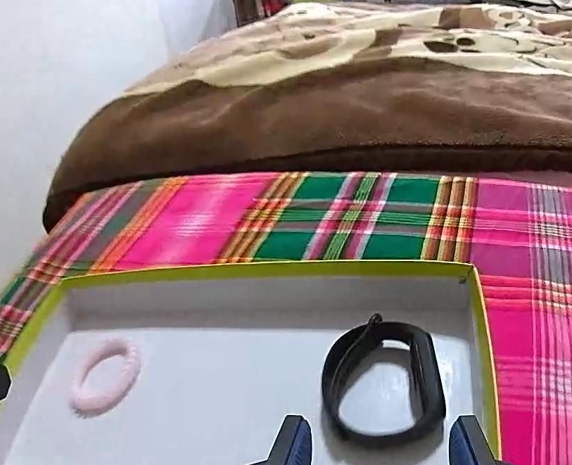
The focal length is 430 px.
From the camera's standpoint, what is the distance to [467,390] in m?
0.179

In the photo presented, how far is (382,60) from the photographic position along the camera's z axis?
2.553 ft

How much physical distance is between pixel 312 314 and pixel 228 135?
0.529 meters

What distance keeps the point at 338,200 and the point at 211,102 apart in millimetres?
543

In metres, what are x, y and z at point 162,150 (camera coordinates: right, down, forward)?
(-0.224, -0.152, 0.749)

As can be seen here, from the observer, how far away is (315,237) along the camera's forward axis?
11.92 inches

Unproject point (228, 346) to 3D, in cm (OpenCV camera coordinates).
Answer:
(-3.4, 6.3, 23.8)

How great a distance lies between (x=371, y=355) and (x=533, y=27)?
3.980 ft

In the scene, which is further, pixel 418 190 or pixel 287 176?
pixel 287 176

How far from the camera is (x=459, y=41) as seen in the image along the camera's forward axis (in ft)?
2.868

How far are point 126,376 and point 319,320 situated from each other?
119 mm

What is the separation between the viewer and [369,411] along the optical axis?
0.184 meters

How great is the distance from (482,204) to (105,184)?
0.731 meters

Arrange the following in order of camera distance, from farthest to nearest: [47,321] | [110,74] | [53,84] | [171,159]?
1. [110,74]
2. [53,84]
3. [171,159]
4. [47,321]

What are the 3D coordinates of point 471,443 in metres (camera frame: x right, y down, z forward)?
(0.043, 0.049, 0.086)

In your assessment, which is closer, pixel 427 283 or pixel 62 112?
pixel 427 283

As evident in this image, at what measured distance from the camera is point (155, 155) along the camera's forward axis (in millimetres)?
755

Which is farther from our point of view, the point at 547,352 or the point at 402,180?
the point at 402,180

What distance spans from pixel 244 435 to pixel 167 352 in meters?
0.080

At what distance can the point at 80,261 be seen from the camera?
37.0 centimetres

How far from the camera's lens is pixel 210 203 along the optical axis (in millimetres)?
381

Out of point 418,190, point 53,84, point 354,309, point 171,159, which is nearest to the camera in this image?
point 354,309

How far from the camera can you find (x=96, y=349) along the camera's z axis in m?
0.259
